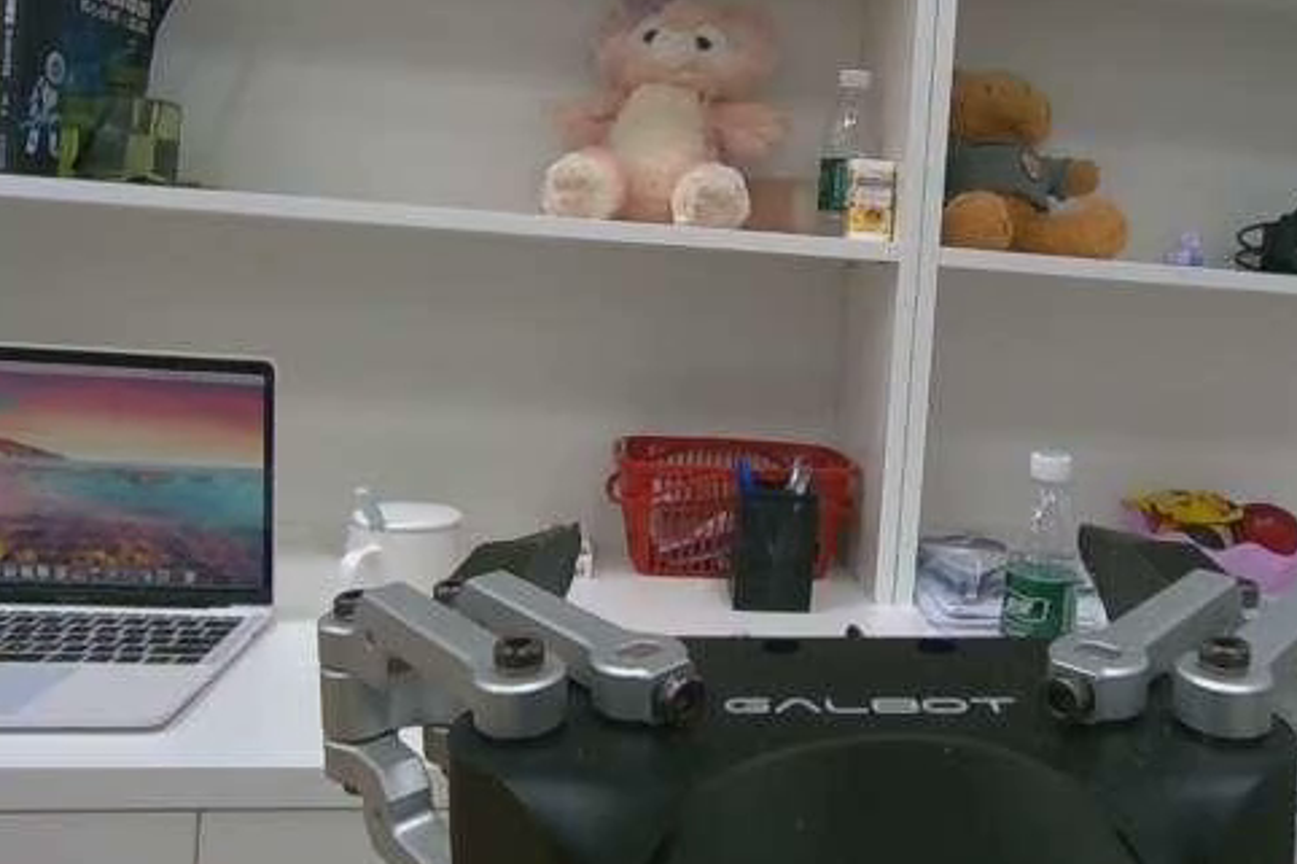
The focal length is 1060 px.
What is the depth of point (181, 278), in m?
1.122
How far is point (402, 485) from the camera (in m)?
1.162
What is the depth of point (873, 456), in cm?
105.4
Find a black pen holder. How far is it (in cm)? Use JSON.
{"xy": [779, 523], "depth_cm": 95.7}
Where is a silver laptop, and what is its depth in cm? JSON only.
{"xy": [103, 483], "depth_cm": 80.2}
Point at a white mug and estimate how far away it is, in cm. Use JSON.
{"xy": [421, 550], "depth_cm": 80.4}
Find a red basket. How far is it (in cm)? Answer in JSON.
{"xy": [676, 485], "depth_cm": 102.6}
